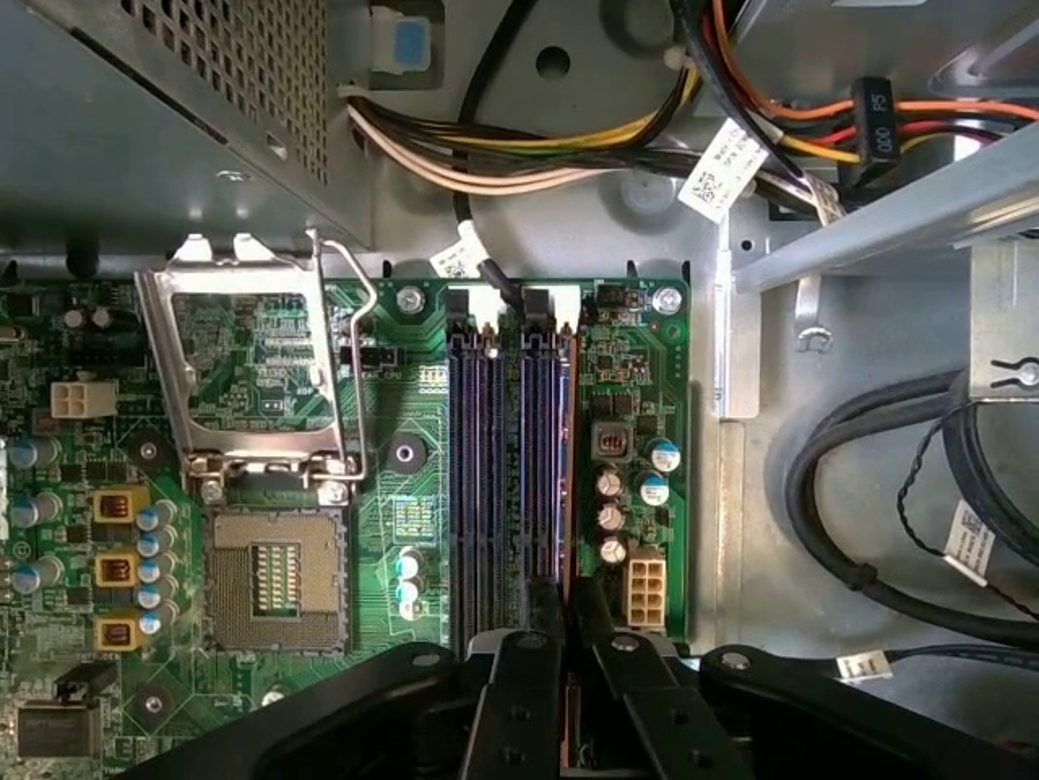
What does the open processor socket @ (x=278, y=576) measure across, in m? No need to be exact.
0.04 meters.
Range to the open processor socket @ (x=278, y=576)?
[A] 0.11 meters
[B] 0.18 meters
[C] 0.50 meters
[D] 0.30 meters
B
What's the z-distance of the ram @ (x=567, y=472) from the camera?
[A] 0.08 meters
[B] 0.17 meters
[C] 0.80 meters
[D] 0.37 meters
B
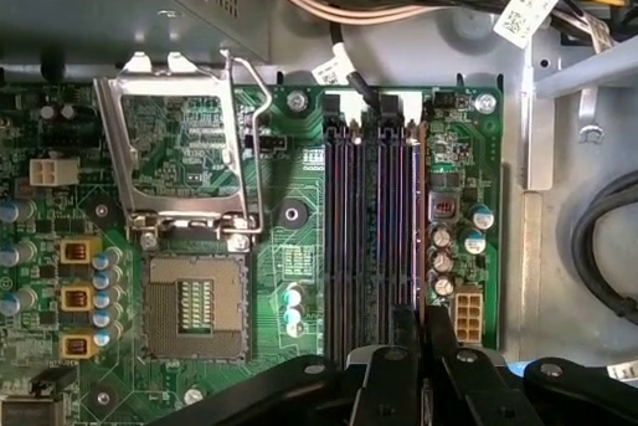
Range to the open processor socket @ (x=194, y=299)?
[A] 0.19 meters
[B] 0.51 meters
[C] 0.31 meters
A
What's the z-distance of the ram @ (x=420, y=225) from the camera?
[A] 0.06 meters
[B] 0.18 meters
[C] 0.04 meters
[D] 0.10 meters
B
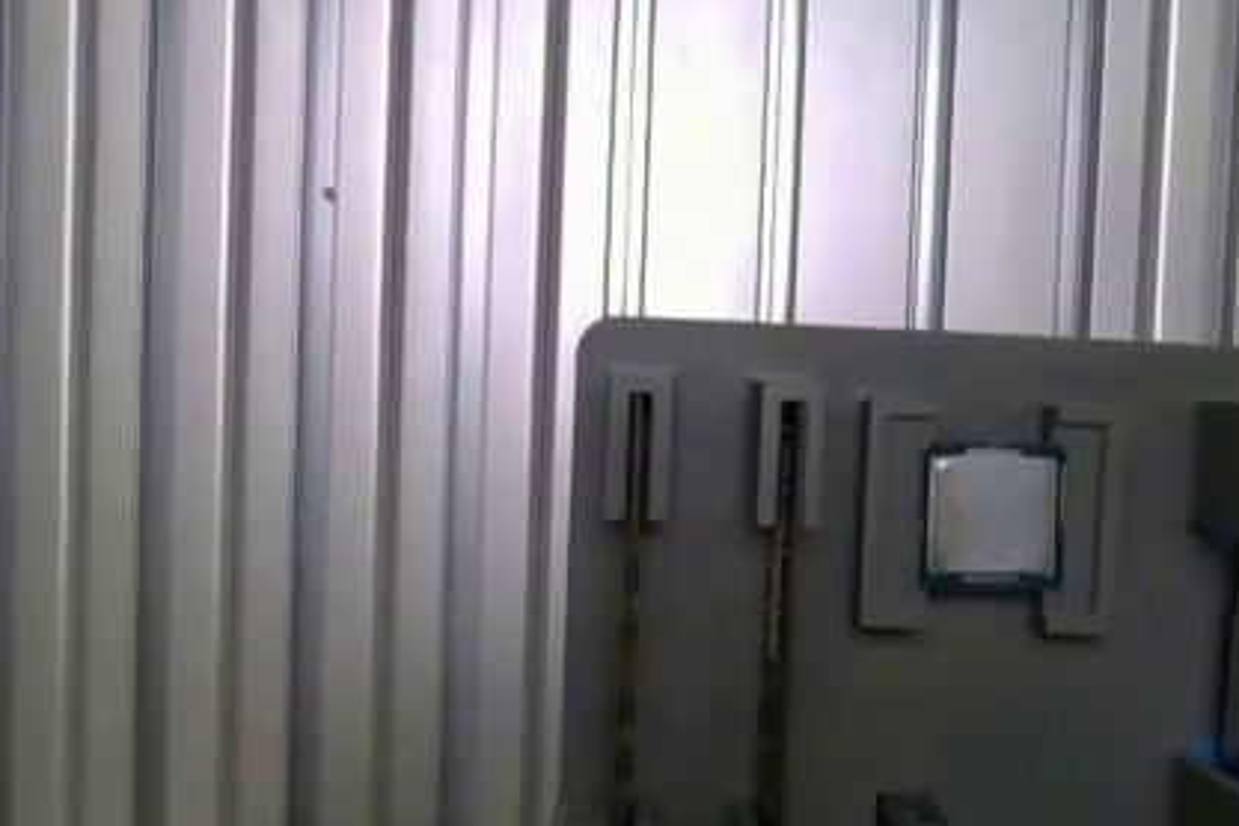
Range to the gray holder @ (x=1050, y=747)?
[A] 1.41 meters
[B] 0.65 meters
[C] 0.30 meters
C
What's the z-distance of the processor chip @ (x=993, y=515) from the camera?
[A] 0.15 meters
[B] 0.29 meters
B
